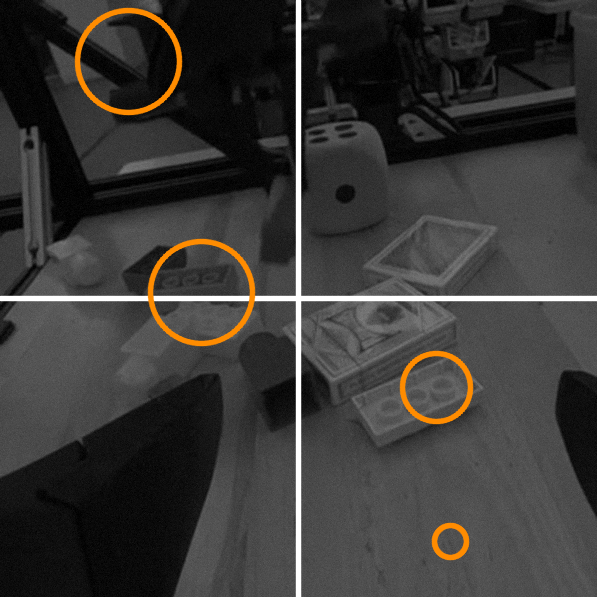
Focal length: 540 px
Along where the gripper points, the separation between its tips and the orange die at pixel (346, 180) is 35.6 cm.
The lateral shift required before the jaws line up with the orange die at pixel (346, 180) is 0.6 cm left.
